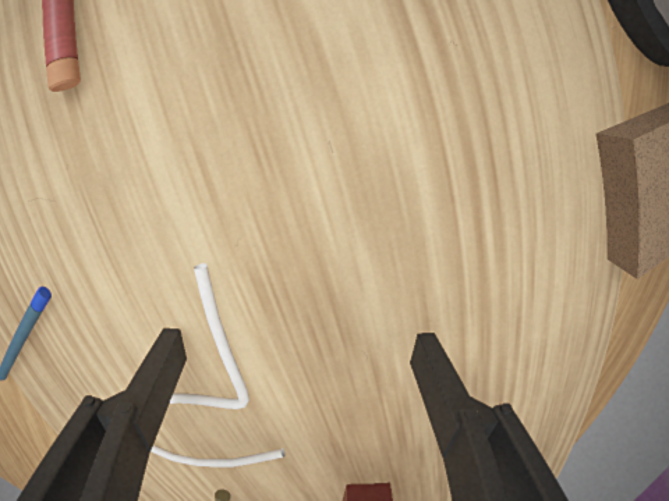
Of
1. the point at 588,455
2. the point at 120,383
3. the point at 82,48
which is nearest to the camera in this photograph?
the point at 82,48

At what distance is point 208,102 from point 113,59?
46 millimetres

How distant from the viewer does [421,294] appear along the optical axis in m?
0.140

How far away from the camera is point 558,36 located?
0.101 meters

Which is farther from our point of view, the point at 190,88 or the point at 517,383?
the point at 517,383

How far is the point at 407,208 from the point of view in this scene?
0.126 meters

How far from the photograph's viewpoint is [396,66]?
107 millimetres

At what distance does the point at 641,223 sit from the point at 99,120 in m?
0.231

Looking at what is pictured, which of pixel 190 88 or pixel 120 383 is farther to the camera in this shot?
pixel 120 383

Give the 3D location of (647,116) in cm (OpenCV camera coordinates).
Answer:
(15.4, -6.3, 10.6)

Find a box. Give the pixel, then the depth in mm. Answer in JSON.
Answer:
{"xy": [654, 183], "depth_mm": 99}

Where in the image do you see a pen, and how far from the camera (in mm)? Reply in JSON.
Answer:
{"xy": [24, 330], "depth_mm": 131}

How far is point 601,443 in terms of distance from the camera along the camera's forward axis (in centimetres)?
130.1

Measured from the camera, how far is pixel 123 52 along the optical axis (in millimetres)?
97

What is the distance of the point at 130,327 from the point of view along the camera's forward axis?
14.1 centimetres

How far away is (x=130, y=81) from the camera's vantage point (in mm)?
101

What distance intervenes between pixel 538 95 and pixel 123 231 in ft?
0.594

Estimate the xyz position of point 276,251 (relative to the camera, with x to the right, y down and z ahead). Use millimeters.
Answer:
(-22, 0, 130)

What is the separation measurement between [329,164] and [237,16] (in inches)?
2.55
